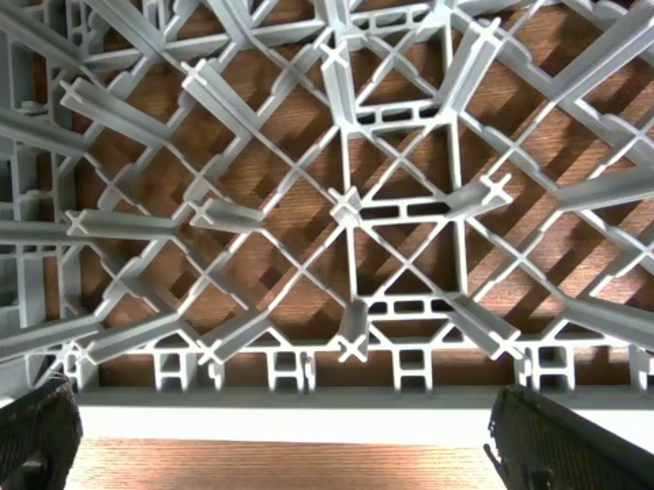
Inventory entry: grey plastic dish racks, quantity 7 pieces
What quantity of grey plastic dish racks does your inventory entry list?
7 pieces
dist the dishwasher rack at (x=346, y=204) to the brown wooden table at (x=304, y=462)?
Best guess: 172 millimetres.
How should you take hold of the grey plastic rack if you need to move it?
Grip it by its solid outer rim rather than the thin lattice or upright prongs, and keep it level.
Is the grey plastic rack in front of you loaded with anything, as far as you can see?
No, the part of the rack I can see is empty.
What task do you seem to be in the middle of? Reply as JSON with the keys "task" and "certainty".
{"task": "working at a grey plastic rack, perhaps to put items in it or move it", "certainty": "low"}
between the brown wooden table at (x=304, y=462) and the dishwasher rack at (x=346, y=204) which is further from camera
The brown wooden table, by depth.
